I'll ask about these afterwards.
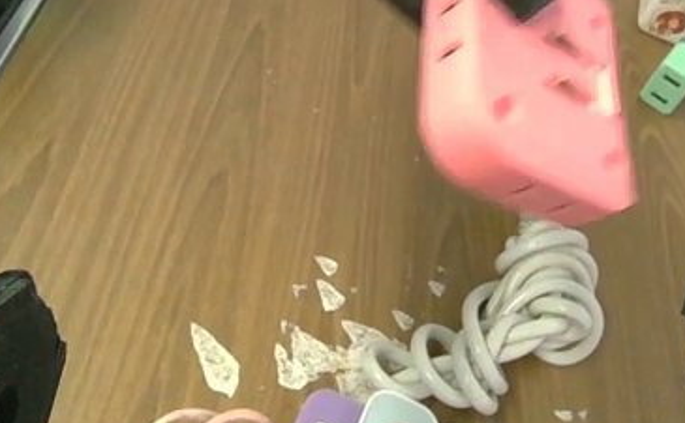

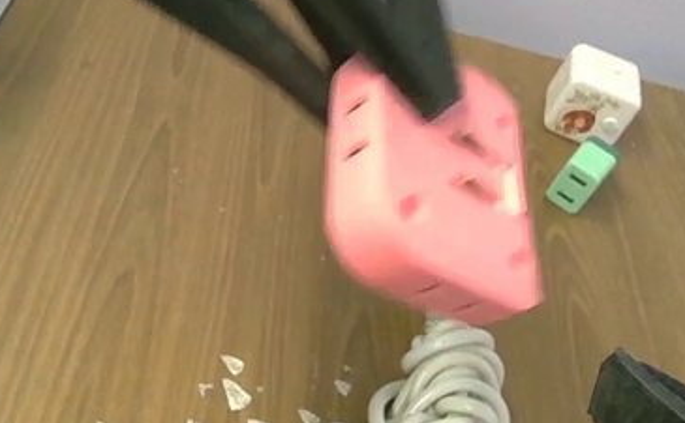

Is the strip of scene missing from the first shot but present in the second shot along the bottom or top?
Top.
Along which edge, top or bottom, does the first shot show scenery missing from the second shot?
Bottom.
